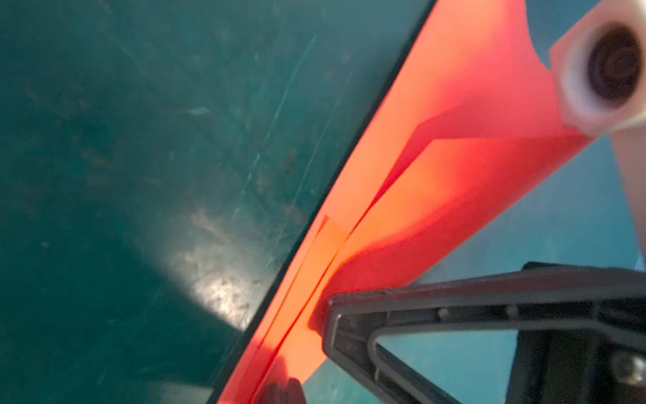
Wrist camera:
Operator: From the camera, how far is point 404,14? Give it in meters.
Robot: approximately 0.093 m
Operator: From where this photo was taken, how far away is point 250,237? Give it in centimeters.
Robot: approximately 7.8 cm
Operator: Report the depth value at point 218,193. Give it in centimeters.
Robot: approximately 7.0 cm
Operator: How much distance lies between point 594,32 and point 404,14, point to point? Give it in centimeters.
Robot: approximately 5.3 cm
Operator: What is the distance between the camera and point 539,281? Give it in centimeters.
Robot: approximately 8.4 cm
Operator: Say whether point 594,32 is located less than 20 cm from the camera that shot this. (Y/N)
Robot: Y
